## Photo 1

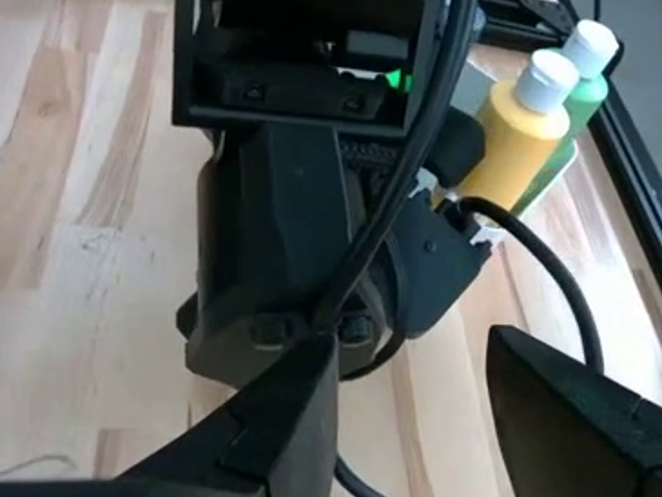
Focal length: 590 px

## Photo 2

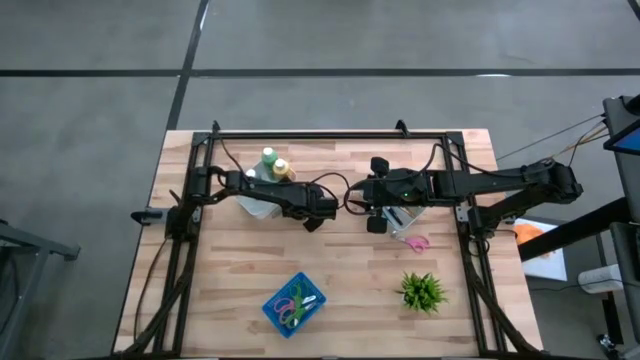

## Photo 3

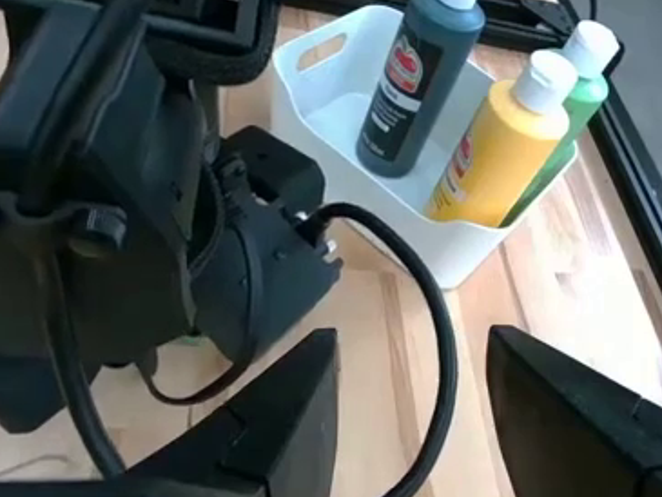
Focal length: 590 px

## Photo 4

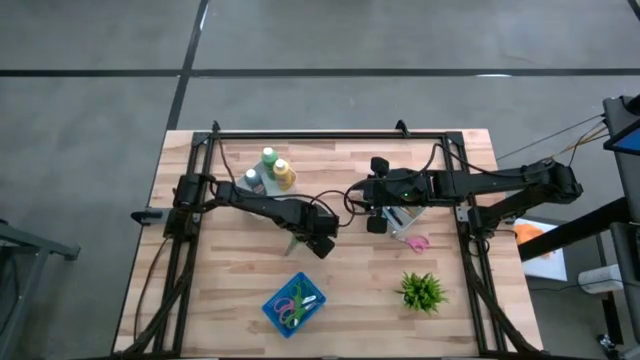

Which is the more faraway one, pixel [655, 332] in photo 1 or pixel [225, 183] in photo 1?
pixel [655, 332] in photo 1

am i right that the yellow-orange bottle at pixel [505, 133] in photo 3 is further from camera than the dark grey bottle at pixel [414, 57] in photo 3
nope

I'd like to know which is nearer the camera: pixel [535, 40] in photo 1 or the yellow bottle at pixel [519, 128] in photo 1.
yellow bottle at pixel [519, 128] in photo 1

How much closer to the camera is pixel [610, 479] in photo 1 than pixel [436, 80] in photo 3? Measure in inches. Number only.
12.5

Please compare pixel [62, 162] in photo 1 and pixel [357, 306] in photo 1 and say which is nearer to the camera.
pixel [357, 306] in photo 1

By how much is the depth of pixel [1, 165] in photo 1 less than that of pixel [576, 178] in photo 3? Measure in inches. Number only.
5.3

